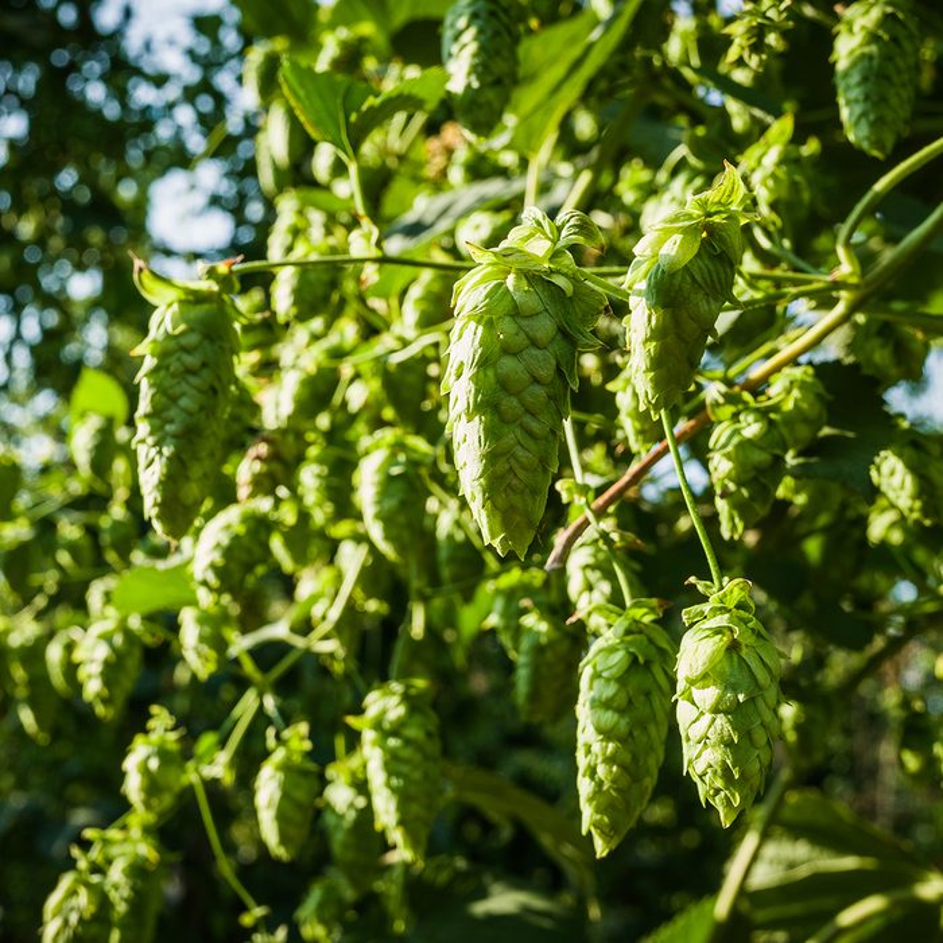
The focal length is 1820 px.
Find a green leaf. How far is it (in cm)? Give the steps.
Position in the image: (323, 101)
Opposite edges: (283, 57), (353, 156)
Apparent span = sqrt((353 - 283)^2 + (156 - 57)^2) = 121 px
True span ≈ 2.5 cm
Distance from the camera = focal length * true span / apparent span = 1820 * 2.5 / 121 = 37.6 cm
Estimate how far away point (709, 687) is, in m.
0.271
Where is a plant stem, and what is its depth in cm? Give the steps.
Position in the image: (691, 500)
Opposite edges: (662, 410), (720, 588)
Apparent span = sqrt((720 - 662)^2 + (588 - 410)^2) = 187 px
True span ≈ 2.9 cm
Distance from the camera = focal length * true span / apparent span = 1820 * 2.9 / 187 = 28.2 cm
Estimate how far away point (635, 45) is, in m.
0.442
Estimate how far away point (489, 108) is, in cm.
38.3
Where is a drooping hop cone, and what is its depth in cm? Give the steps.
Position in the image: (517, 372)
Opposite edges: (499, 553), (542, 213)
Apparent span = sqrt((542 - 499)^2 + (553 - 213)^2) = 343 px
True span ≈ 4.8 cm
Distance from the camera = focal length * true span / apparent span = 1820 * 4.8 / 343 = 25.5 cm
